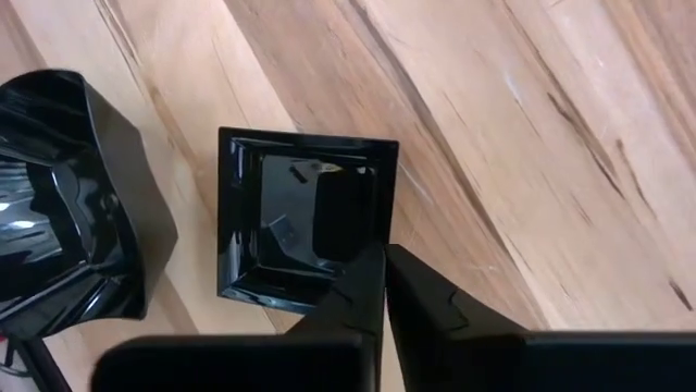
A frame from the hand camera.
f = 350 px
Q: the small glossy black square dish seen at (306, 184), width
(Unit: cm) Just the number.
A: 6.1
